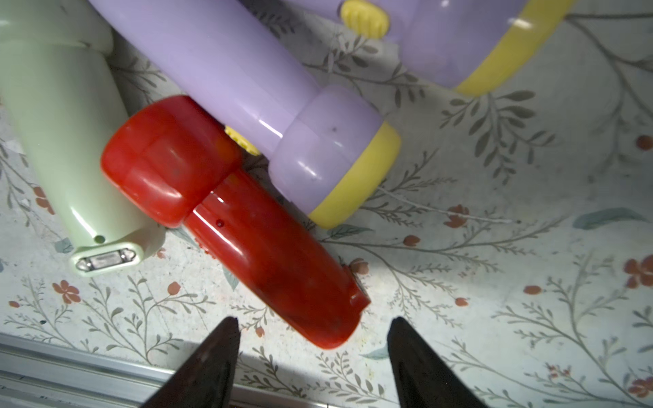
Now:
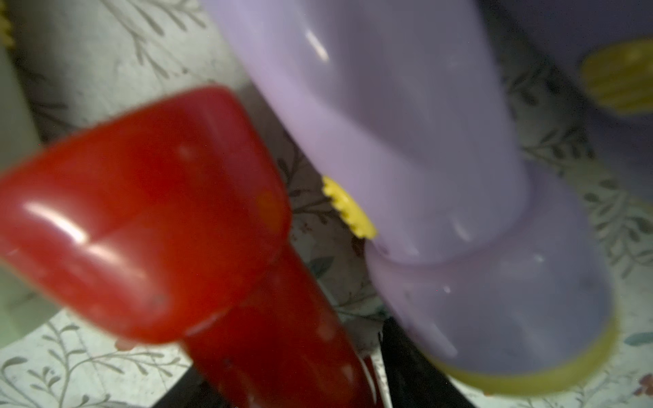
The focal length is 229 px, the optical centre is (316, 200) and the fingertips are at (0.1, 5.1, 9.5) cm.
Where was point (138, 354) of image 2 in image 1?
[182, 296]
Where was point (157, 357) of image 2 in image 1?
[193, 297]
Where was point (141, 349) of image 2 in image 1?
[183, 291]
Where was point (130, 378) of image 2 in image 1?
[181, 317]
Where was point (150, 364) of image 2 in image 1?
[190, 304]
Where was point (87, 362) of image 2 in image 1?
[155, 307]
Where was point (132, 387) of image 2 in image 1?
[183, 325]
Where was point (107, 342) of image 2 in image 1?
[163, 288]
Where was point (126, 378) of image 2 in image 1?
[178, 317]
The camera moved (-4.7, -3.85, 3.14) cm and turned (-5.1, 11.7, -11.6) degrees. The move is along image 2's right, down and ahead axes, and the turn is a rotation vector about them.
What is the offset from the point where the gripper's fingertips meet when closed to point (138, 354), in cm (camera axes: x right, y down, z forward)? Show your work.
Same point in image 1: (182, 296)
Lens distortion: small
Corrected for the turn = (182, 296) rotated by (5.1, -11.7, 11.6) degrees = (97, 249)
Disparity in y = 249 - 354 = -105 px
Pixels from centre = 249 - 200 = 49 px
Depth = (focal length · move down - pixels from centre · move ahead) / disparity = (229 · (-3.85) - 49 · 3.14) / (-105) = (-881.65 - 153.86) / (-105) = -1035.51 / (-105) = 9.9 cm
Right of the camera ≈ -7.7 cm
Down from the camera ≈ 6.2 cm
Offset = (right, down, depth) - fingertips = (-7.7, 6.2, 9.9) - (0.1, 5.1, 9.5) = (-7.8, 1.1, 0.4) cm
If I closed now, would that point be between the fingertips? no
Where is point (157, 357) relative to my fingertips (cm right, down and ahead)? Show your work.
Same point in image 1: (193, 297)
Lens distortion: small
Corrected for the turn = (193, 297) rotated by (5.1, -11.7, 11.6) degrees = (112, 252)
Disparity in y = 252 - 357 = -105 px
Pixels from centre = 252 - 200 = 52 px
Depth = (focal length · move down - pixels from centre · move ahead) / disparity = (229 · (-3.85) - 52 · 3.14) / (-105) = (-881.65 - 163.28) / (-105) = -1044.93 / (-105) = 10.0 cm
Right of the camera ≈ -7.0 cm
Down from the camera ≈ 6.5 cm
Offset = (right, down, depth) - fingertips = (-7.0, 6.5, 10.0) - (0.1, 5.1, 9.5) = (-7.1, 1.4, 0.5) cm
If I closed now, would that point be between the fingertips? no
